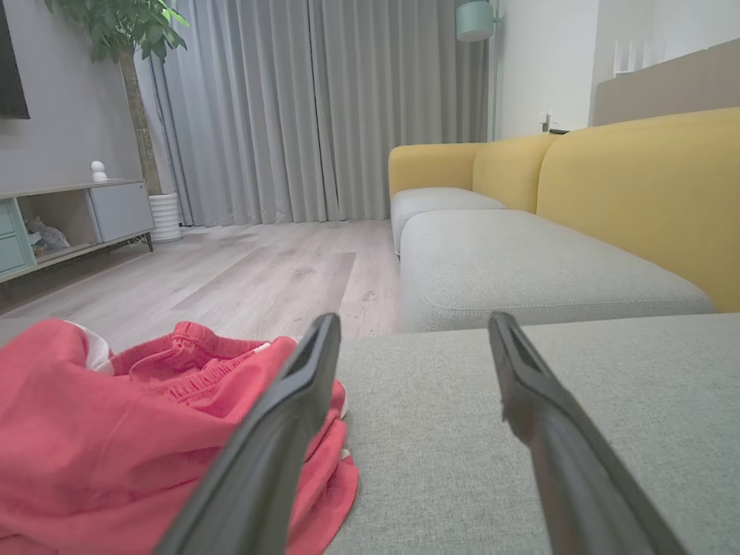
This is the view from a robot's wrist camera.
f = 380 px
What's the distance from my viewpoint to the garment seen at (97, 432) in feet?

0.6

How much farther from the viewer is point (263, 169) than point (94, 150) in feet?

2.9

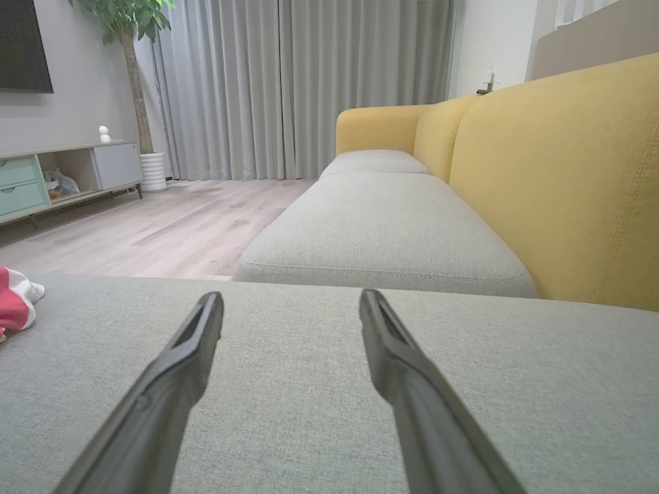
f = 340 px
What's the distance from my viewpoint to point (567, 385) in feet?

0.9

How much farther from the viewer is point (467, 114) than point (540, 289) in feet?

2.5

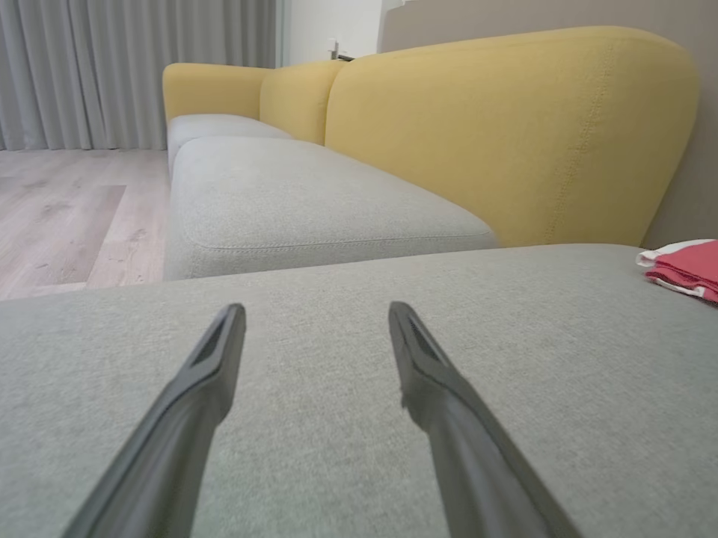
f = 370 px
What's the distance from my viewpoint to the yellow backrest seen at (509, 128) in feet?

2.4

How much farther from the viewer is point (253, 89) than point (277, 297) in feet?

7.0

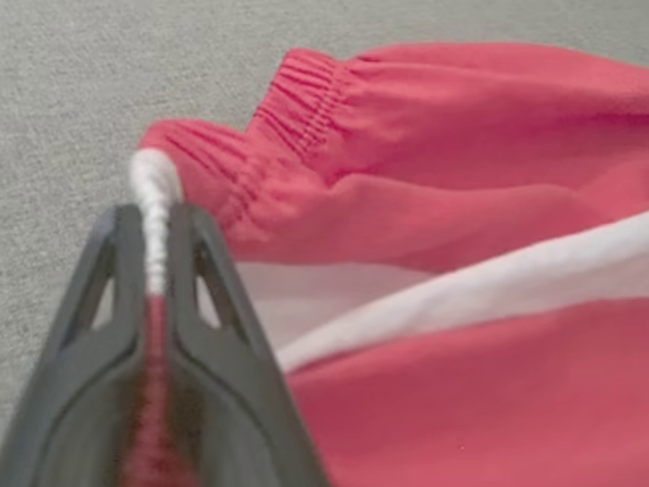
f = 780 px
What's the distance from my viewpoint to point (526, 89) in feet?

0.8

